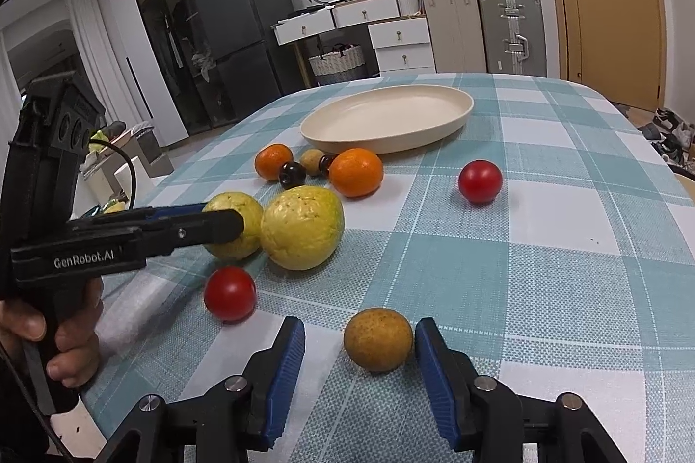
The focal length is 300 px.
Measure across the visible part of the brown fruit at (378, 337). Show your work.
Real span ≈ 2.6 cm
Edge pixels: (378, 308), (378, 372)
Span in pixels = 372 - 308 = 64 px
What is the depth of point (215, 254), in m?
0.183
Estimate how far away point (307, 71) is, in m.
1.856
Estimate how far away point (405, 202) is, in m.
0.215
